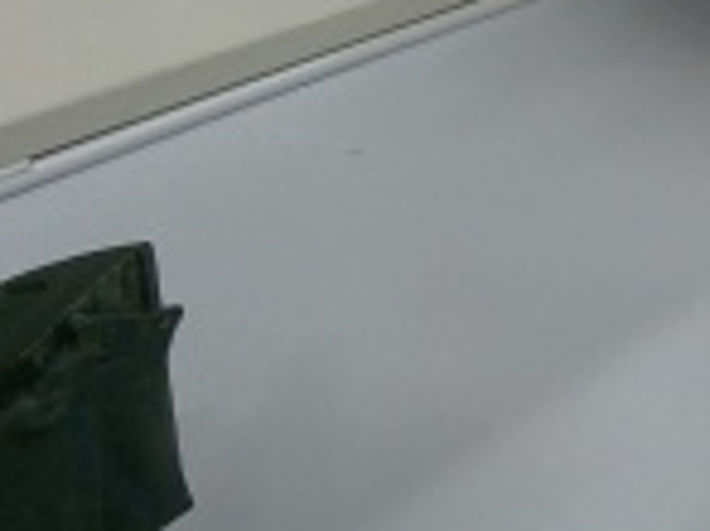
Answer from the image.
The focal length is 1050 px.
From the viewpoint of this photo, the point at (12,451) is 7.2 cm away.
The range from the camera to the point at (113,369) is 8.3 cm.
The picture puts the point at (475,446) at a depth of 16.4 cm.
